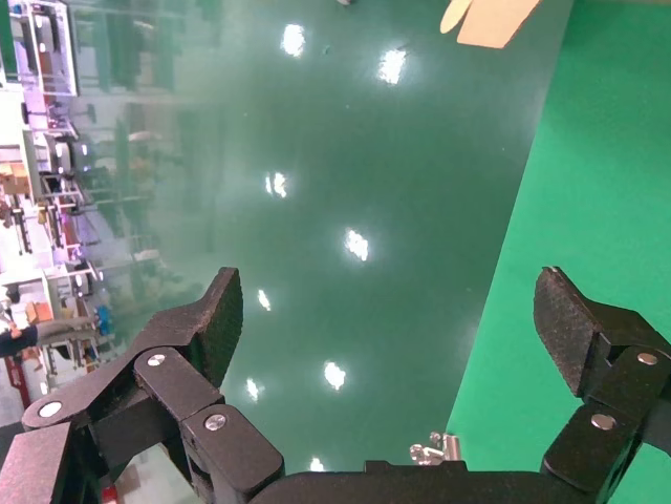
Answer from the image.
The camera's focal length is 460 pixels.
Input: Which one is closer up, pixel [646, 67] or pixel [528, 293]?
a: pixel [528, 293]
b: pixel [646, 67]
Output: b
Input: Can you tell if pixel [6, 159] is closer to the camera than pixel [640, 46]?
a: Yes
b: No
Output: b
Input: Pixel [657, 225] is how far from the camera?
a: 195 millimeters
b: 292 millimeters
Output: b
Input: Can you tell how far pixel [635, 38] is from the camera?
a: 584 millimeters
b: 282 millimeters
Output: b
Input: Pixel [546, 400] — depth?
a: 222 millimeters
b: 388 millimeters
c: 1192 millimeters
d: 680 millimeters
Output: b
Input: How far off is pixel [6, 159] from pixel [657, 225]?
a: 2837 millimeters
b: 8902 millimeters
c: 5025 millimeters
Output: c
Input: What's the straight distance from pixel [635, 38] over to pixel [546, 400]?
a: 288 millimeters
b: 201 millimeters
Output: a
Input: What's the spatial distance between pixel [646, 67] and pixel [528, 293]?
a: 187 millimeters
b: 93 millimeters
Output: a
